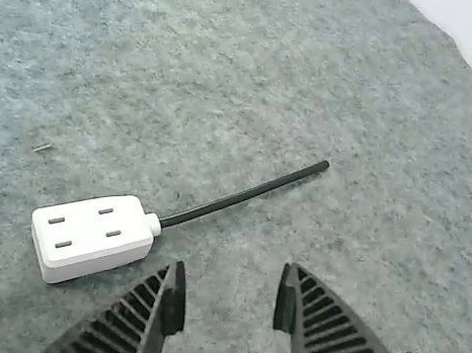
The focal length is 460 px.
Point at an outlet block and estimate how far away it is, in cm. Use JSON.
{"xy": [89, 237], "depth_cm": 20.3}
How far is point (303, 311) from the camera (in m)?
0.109
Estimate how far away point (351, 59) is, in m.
0.382
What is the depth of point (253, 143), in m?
0.293
